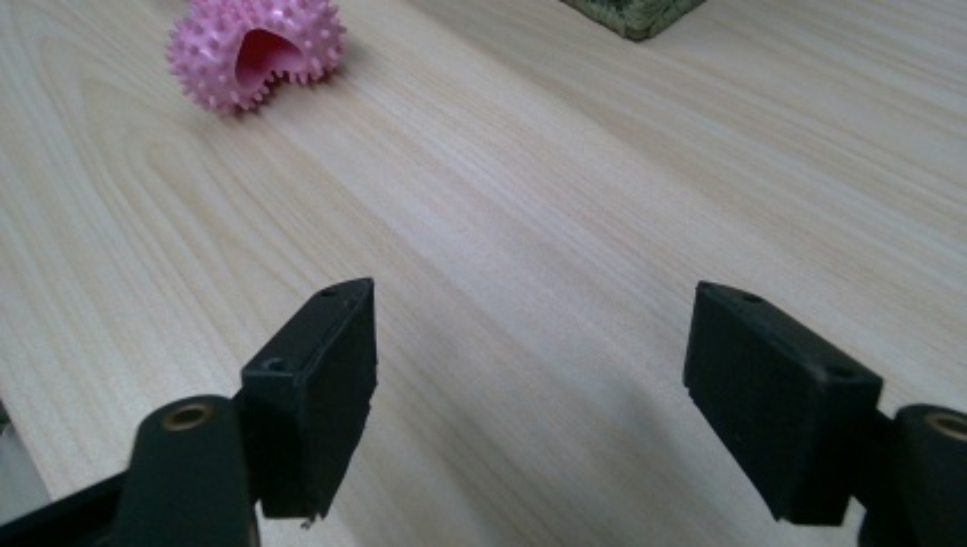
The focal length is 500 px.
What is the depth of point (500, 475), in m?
0.115
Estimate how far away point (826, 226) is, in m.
0.140
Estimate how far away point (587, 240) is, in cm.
14.3
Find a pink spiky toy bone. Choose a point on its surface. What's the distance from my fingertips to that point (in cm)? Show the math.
Where the fingertips would meet: at (522, 302), depth ~ 11.2 cm
Pink spiky toy bone: at (242, 42), depth ~ 16.2 cm
Forward = object depth - fingertip depth = 16.2 - 11.2 = 5.0 cm
Right of the fingertips ~ -8.8 cm
Down from the fingertips ~ -8.2 cm
Distance = sqrt(forward**2 + right**2 + down**2) = sqrt(5.0**2 + (-8.8)**2 + (-8.2)**2) = 13.0 cm
